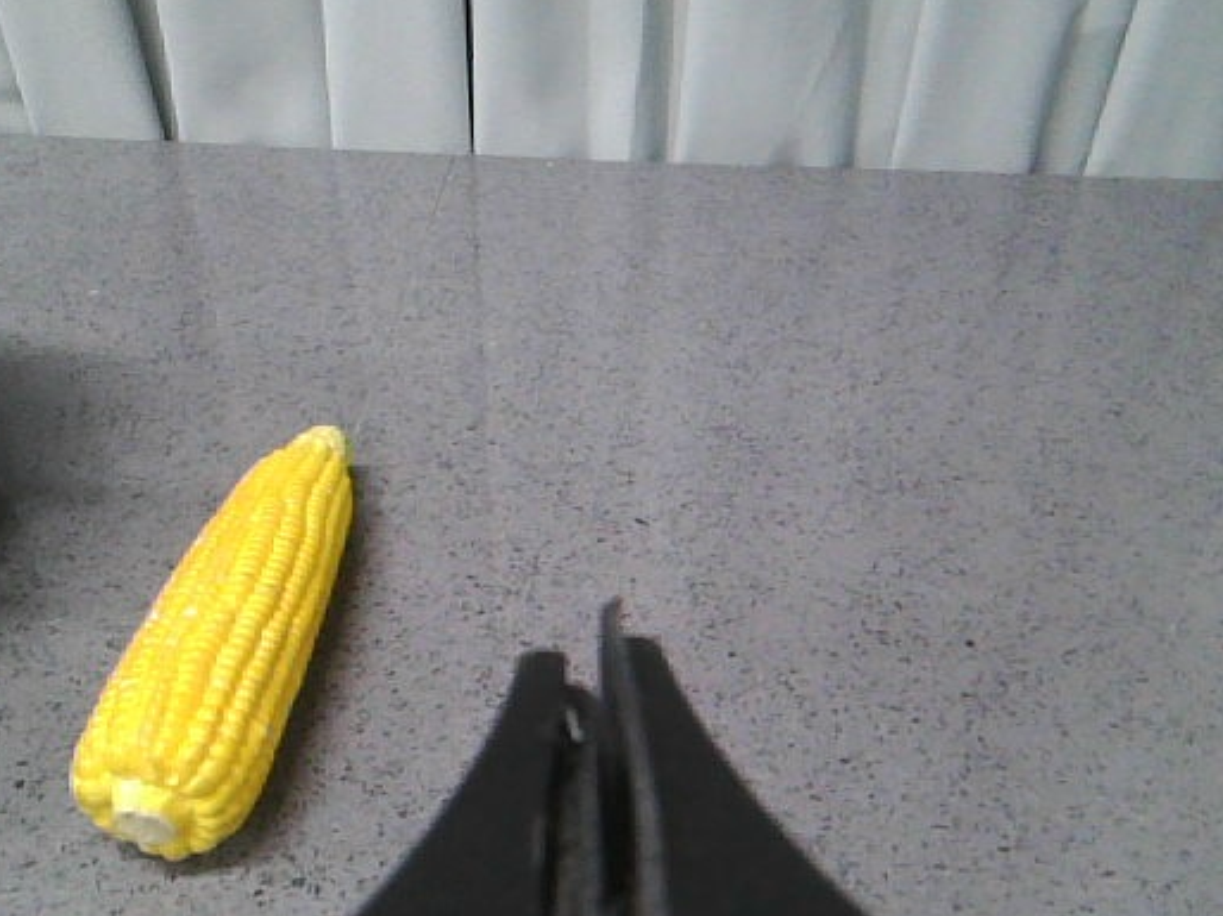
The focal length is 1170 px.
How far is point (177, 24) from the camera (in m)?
0.721
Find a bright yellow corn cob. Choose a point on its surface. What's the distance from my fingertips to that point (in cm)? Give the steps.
Where the fingertips would meet: at (600, 736), depth ≈ 11.7 cm
Bright yellow corn cob: at (184, 729), depth ≈ 31.5 cm
Ahead = object depth − fingertip depth = 31.5 − 11.7 = 19.8 cm
Right of the fingertips ≈ -10.6 cm
Down from the fingertips ≈ 5.2 cm
Distance = √(ahead² + right² + down²) = √(19.8² + (-10.6)² + 5.2²) = 23.1 cm
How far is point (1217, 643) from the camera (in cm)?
40.9
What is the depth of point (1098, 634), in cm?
41.2
